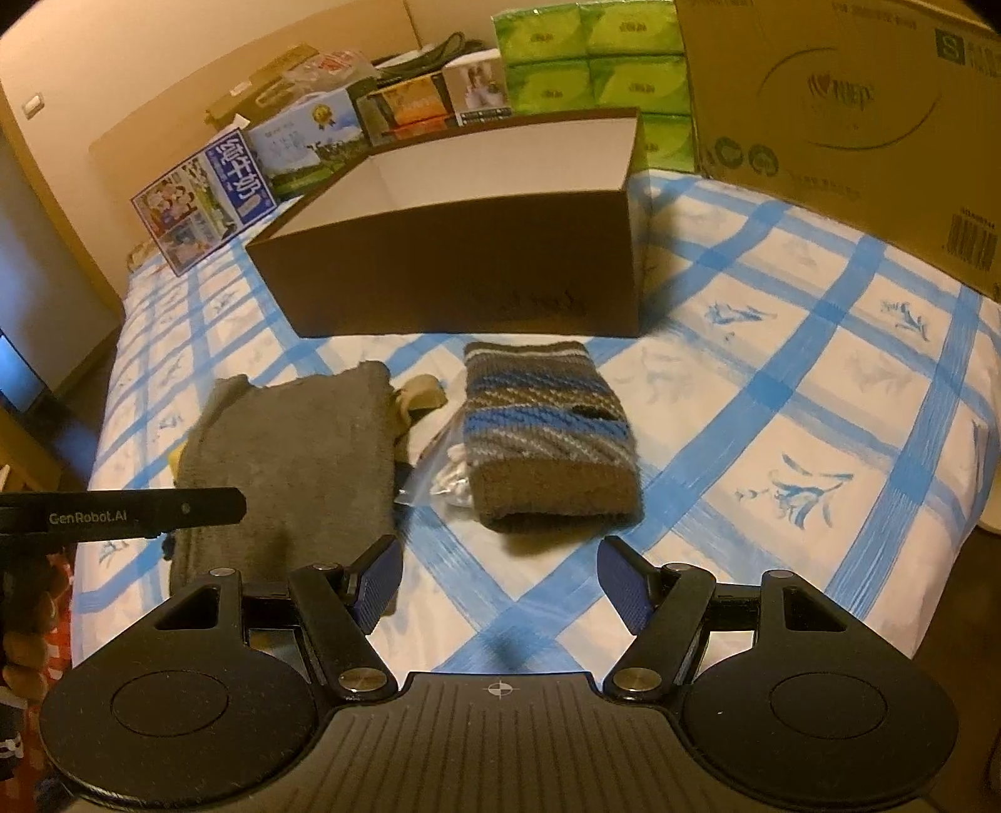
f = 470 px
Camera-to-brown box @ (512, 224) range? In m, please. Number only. 0.285
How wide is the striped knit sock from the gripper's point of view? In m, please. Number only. 0.093
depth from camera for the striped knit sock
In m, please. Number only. 0.239
